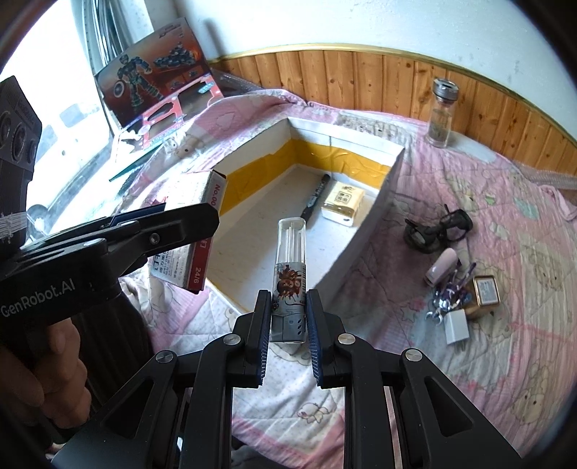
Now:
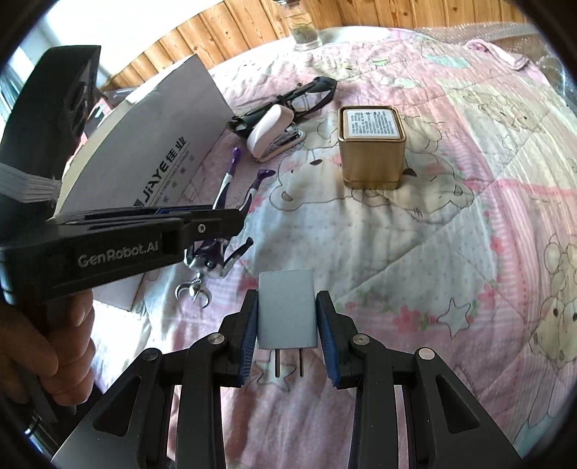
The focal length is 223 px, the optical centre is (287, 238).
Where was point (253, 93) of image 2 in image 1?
[404, 185]
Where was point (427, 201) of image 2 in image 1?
[493, 331]
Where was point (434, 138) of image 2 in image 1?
[506, 291]
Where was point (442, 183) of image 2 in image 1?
[502, 323]
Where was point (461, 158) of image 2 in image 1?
[514, 308]
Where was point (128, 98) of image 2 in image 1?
[291, 119]
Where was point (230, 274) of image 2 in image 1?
hidden
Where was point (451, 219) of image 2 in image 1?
[500, 342]
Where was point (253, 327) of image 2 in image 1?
on the gripper
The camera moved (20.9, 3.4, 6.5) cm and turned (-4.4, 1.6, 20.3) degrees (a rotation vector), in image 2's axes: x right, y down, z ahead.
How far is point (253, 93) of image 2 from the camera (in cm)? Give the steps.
In image 1: (404, 185)
Lens distortion: too large to triangulate
Depth ≈ 29.5 cm
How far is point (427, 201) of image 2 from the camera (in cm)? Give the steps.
In image 1: (493, 331)
Lens distortion: too large to triangulate
Depth ≈ 13.6 cm
